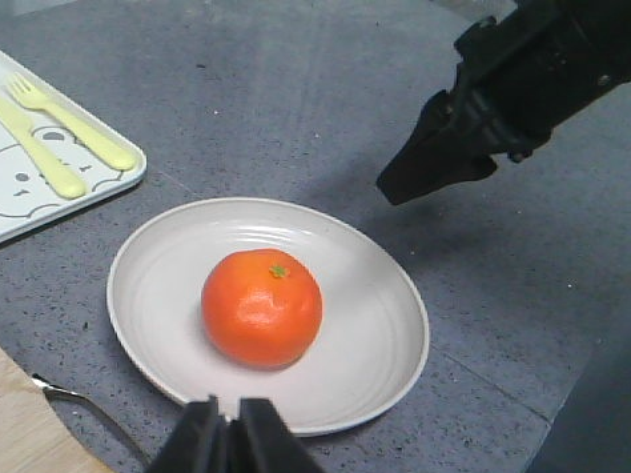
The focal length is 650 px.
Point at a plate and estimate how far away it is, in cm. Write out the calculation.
Pixel: (366, 356)
Opposite edges: (110, 269), (426, 355)
Apparent size = sqrt((426 - 110)**2 + (355 - 269)**2) = 327 px
Physical size ~ 19.6 cm
Distance from the camera = focal length * physical size / apparent size = 650 * 19.6 / 327 = 39.0 cm
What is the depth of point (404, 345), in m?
0.408
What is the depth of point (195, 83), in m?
0.650
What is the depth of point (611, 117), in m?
0.720
